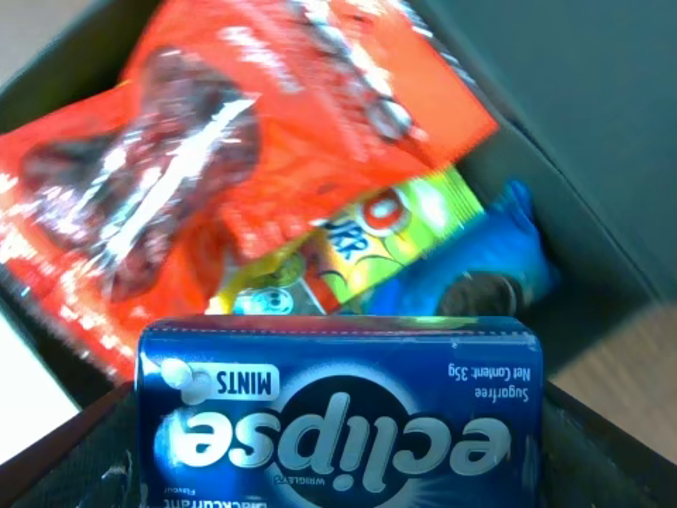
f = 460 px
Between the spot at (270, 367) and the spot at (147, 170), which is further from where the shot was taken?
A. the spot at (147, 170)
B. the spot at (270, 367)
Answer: A
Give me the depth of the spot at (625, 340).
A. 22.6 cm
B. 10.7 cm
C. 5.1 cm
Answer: A
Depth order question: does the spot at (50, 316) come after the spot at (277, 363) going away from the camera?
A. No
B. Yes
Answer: B
